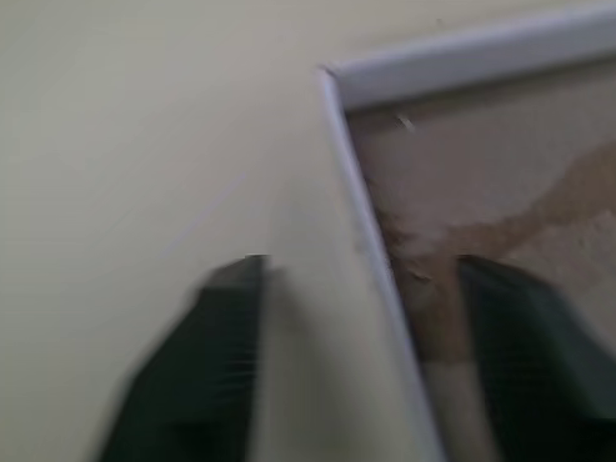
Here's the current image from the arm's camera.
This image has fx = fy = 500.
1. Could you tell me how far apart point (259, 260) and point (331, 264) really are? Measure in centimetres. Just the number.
2
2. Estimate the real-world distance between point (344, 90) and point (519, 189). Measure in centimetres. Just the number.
5
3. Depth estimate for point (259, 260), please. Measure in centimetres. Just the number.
10
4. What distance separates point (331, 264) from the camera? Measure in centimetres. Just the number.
11
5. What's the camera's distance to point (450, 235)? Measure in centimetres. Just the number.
11
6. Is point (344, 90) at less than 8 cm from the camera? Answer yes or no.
no
